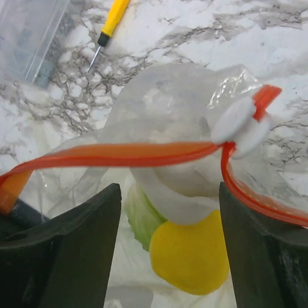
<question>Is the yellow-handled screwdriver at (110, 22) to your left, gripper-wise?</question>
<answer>Yep.</answer>
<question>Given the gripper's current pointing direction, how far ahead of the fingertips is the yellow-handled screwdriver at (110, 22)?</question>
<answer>~33.1 cm.</answer>
